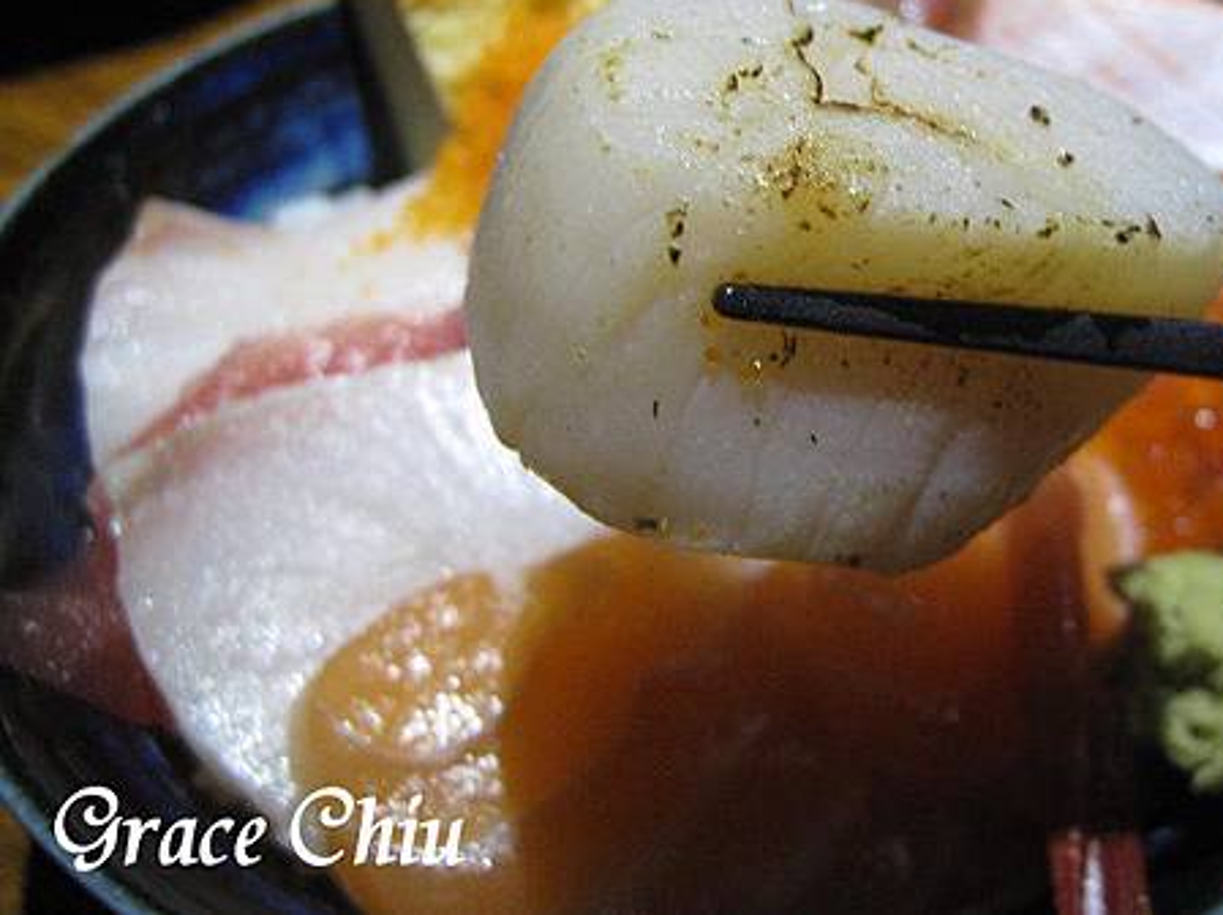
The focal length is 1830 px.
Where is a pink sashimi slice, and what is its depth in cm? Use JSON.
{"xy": [311, 543], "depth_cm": 15.2}
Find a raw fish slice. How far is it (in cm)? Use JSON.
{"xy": [810, 208], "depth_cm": 11.6}
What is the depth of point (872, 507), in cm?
12.7
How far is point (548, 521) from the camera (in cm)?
15.6
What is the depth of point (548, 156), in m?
0.119
